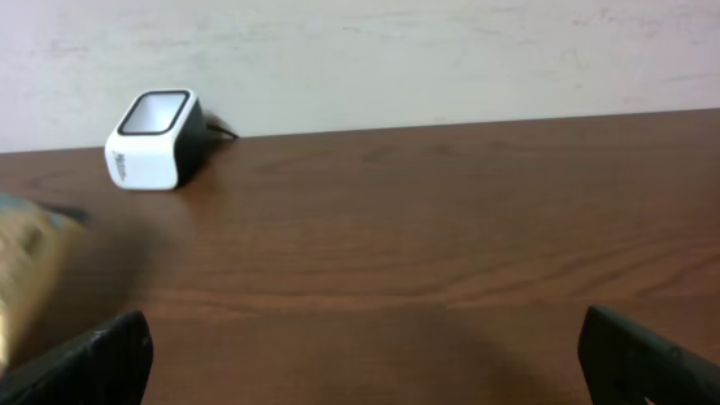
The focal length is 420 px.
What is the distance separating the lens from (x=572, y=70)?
55.9 centimetres

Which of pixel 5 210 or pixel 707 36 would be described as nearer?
pixel 5 210

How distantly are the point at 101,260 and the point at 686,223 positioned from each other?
0.535 m

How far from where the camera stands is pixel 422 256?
0.363 meters

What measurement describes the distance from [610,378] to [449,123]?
21.33 inches

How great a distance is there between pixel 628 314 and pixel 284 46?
475 mm

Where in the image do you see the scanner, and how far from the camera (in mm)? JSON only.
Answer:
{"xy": [156, 139], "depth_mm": 472}

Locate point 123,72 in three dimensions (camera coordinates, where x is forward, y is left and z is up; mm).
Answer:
(565, 321, 177)

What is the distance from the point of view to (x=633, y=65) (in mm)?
555

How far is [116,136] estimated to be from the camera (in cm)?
48.3

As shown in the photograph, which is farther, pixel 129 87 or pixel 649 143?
pixel 129 87

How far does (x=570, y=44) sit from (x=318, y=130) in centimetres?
35.5

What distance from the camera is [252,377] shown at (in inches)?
10.82

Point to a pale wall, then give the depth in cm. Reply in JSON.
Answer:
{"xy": [468, 29], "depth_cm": 53.3}

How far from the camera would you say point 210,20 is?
529 mm

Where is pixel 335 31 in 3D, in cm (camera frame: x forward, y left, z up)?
(53.6, 3.2, 21.9)

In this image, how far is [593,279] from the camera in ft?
1.068

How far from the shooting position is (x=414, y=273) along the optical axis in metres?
0.347

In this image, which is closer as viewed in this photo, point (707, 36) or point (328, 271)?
point (328, 271)
